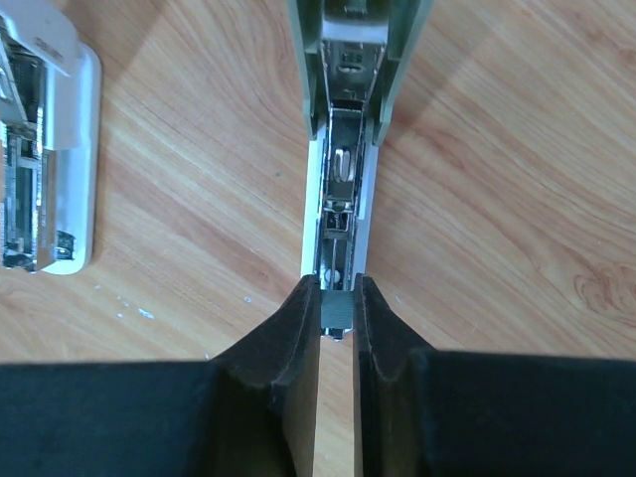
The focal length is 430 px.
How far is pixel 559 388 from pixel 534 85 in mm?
182

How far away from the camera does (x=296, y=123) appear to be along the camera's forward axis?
0.620ft

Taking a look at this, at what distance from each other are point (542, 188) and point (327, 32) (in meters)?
0.149

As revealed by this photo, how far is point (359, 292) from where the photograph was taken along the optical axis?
124 mm

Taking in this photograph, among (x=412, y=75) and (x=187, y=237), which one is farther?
(x=187, y=237)

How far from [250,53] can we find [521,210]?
0.140m

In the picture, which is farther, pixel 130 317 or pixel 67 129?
pixel 130 317

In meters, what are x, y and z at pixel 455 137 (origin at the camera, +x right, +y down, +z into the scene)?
(0.061, -0.045, 0.187)

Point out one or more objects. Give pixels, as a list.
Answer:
- staples (337,312)

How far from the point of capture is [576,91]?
0.178 m

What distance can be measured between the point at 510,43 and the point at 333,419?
203mm

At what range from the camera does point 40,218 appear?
183mm

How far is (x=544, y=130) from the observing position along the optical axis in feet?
0.601

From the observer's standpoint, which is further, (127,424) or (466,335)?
(466,335)

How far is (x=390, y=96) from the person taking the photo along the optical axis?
0.412ft

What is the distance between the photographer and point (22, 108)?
0.529 ft

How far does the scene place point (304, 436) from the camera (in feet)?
0.302

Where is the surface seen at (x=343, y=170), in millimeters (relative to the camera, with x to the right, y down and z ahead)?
(9, -25, 157)
